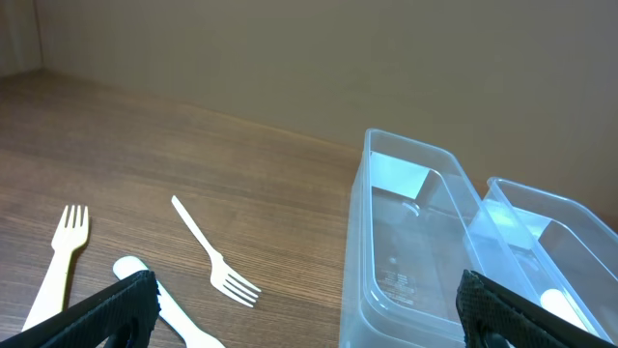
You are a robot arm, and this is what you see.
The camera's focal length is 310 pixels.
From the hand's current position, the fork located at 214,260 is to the left.
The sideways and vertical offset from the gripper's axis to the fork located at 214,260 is 9.4 cm to the left and 14.0 cm down.
